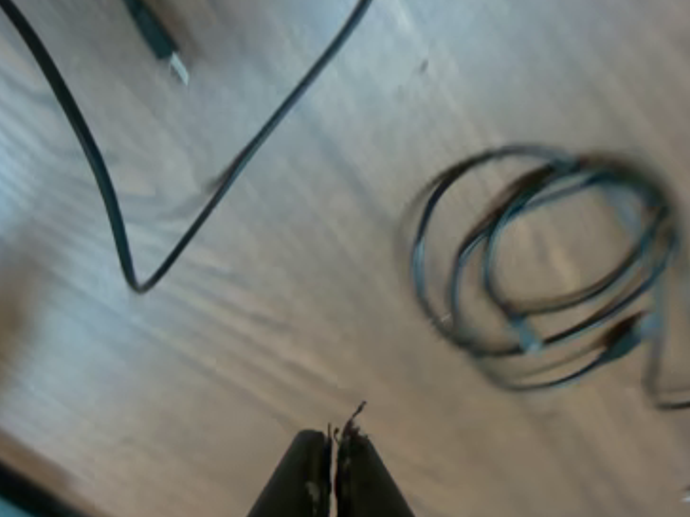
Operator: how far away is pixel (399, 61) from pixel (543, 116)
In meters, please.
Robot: The distance separating pixel (543, 116) and pixel (399, 61) is roughly 0.088 m.
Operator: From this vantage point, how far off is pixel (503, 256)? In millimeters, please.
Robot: Pixel (503, 256) appears at a camera distance of 377 mm.
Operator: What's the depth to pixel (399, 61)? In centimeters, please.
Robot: The distance from the camera to pixel (399, 61) is 30.9 cm.
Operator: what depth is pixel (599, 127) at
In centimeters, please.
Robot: Looking through the camera, pixel (599, 127) is about 34.4 cm away.
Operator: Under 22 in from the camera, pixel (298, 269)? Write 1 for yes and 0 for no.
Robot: 1
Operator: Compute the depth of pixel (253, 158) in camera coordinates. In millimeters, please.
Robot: The camera is separated from pixel (253, 158) by 322 mm.
